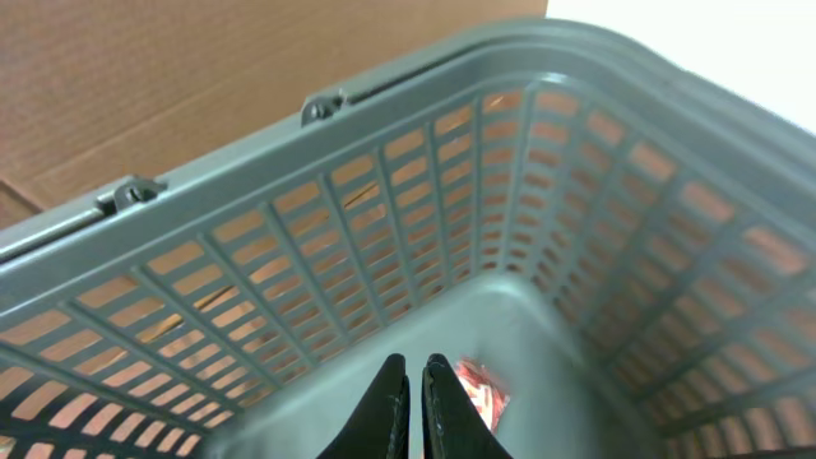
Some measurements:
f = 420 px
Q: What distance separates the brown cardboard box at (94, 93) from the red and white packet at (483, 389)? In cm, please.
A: 37.2 centimetres
